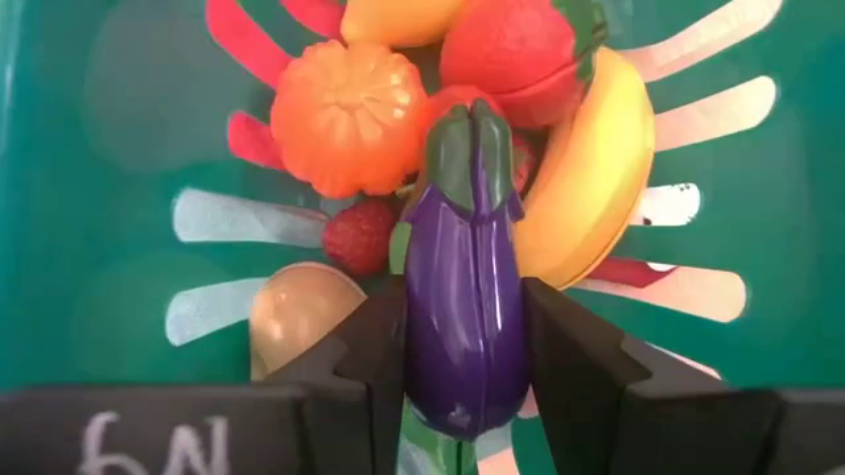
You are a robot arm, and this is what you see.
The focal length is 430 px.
toward the banana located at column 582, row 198, the camera-relative depth direction for the toy eggplant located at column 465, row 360: farther
Toward the banana, the toy eggplant must move in the image in this vertical direction: up.
Answer: to be horizontally centred in the photo, the banana moves left.
